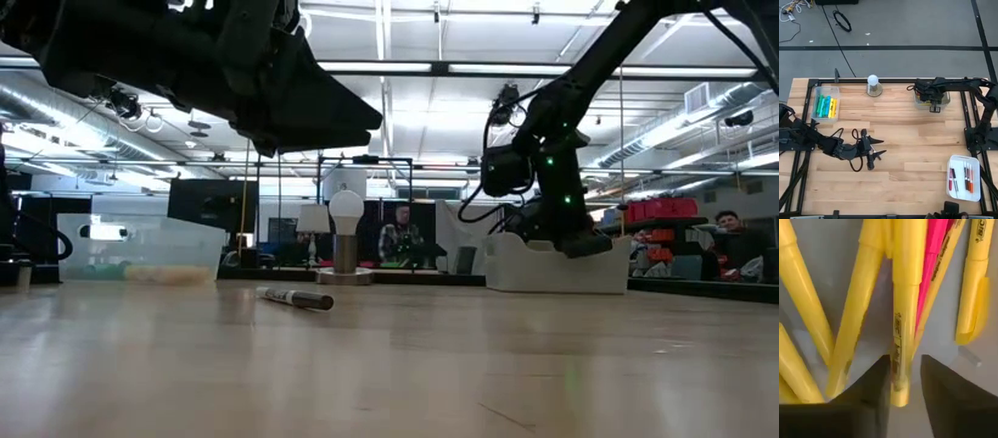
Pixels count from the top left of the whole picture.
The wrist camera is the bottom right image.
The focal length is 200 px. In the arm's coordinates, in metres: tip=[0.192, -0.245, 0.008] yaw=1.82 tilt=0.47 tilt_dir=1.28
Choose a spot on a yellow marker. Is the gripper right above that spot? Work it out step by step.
Yellow marker: at (901, 310)
Spot straight below the gripper: (907, 362)
Error right in the picture ≈ -0.005 m
Error up in the picture ≈ 0.035 m
Picture right, in the arm's axes = (cos(yaw), sin(yaw)) = (cos(1.82), sin(1.82)) = (-0.247, 0.969)
Picture up, in the arm's axes = (-sin(yaw), cos(yaw)) = (-0.969, -0.247)
Move = error right × picture right + error up × picture up = -0.005 × (-0.247, 0.969) + 0.035 × (-0.969, -0.247) = (-0.033, -0.013) m
New position = tip + move = (0.192, -0.245) + (-0.033, -0.013) = (0.159, -0.258) m
Length of the move = √((-0.033)² + (-0.013)²) = 0.035 m
Lined up (within 0.02 m)? 0.035 ≥ 0.02, so no
